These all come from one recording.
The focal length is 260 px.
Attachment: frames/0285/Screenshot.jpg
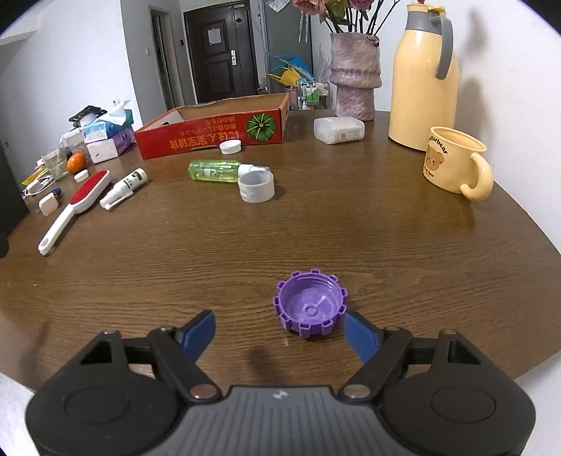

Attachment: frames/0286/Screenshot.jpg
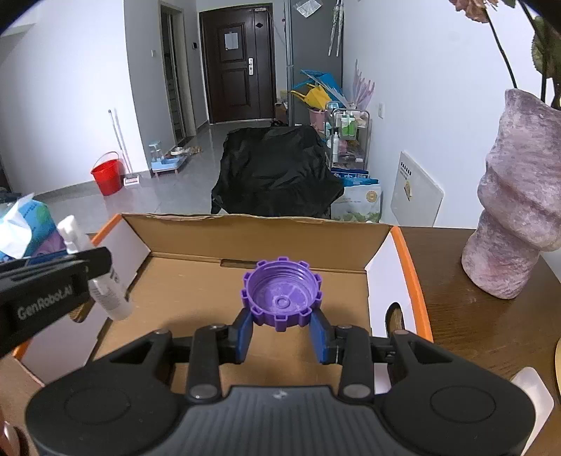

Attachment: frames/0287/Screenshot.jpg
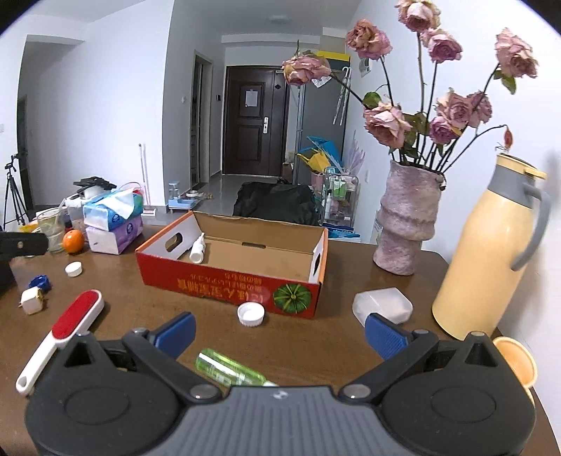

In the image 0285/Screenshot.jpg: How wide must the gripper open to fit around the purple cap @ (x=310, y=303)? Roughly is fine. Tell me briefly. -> Just about 5cm.
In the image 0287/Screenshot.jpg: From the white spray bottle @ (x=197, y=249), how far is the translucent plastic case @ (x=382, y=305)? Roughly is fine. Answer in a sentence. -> It's about 39cm.
